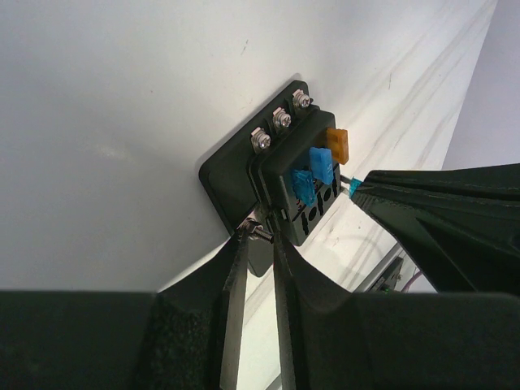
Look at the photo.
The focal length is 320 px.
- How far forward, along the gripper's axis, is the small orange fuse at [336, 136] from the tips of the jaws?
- Around 3.7 cm
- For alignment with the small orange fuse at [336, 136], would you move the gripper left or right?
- Right
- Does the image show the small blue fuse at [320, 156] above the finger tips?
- Yes
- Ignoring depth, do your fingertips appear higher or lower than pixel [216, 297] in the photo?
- Higher
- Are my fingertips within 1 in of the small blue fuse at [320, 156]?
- No
